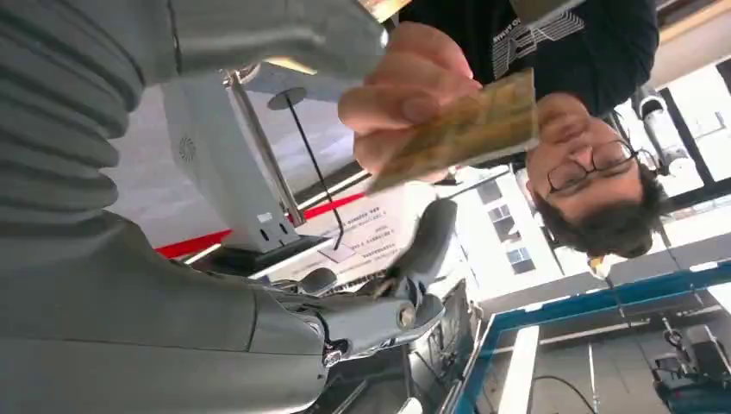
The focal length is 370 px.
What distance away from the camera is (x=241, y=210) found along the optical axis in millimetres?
1318

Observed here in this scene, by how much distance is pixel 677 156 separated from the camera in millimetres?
1547

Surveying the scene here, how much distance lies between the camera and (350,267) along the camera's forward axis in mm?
6271

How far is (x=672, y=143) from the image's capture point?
1.552 metres

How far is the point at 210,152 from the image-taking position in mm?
1324

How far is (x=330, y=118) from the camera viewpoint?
357.6 centimetres

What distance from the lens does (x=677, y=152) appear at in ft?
5.076
